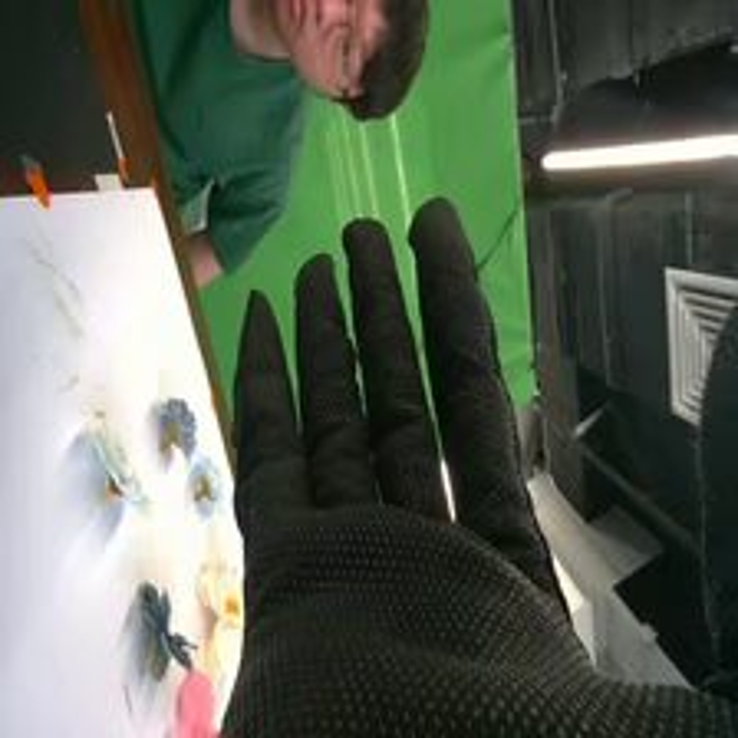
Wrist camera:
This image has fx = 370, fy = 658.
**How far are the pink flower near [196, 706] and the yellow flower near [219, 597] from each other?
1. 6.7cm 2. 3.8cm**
1

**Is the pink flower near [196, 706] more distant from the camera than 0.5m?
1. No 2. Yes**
1

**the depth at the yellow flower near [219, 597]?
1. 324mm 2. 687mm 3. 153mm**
1

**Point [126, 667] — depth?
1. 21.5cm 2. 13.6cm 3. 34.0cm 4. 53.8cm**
1

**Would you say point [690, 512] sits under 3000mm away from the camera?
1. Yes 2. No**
1

